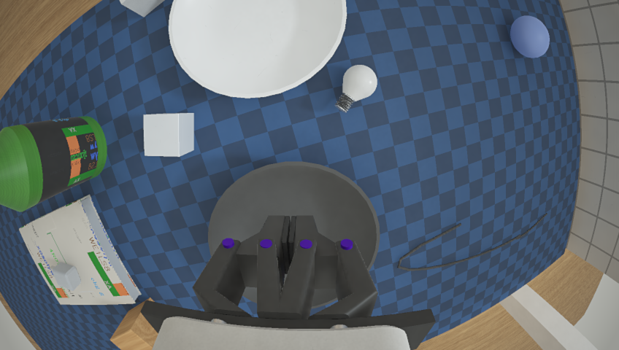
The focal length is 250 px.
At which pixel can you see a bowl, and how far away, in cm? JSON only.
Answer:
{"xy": [295, 197], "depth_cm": 21.8}

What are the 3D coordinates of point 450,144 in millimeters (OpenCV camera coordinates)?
(140, -30, 221)

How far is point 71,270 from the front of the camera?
0.194 metres

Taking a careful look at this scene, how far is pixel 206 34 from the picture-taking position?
0.174 meters

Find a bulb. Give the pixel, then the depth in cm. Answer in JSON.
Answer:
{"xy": [356, 86], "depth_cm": 17.8}

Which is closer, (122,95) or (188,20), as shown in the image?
(188,20)

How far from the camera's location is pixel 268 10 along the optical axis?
0.176m

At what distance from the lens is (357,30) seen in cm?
18.9

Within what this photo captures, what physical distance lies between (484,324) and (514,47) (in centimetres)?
225.1

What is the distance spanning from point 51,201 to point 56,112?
0.381ft

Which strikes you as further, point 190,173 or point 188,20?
point 190,173

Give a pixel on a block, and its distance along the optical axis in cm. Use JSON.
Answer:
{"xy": [168, 134], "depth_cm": 16.7}

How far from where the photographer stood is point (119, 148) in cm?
19.6

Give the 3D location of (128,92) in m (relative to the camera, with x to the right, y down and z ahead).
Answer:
(-0.170, -0.077, 0.184)

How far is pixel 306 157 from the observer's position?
0.214 metres

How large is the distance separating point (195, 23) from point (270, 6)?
64mm

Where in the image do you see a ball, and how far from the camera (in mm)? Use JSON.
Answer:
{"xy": [529, 36], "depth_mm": 160}

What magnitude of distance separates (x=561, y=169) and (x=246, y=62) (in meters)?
0.450

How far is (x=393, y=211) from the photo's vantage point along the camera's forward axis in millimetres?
233

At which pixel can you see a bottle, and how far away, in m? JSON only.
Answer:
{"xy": [48, 159], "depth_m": 0.116}

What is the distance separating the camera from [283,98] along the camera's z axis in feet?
0.655
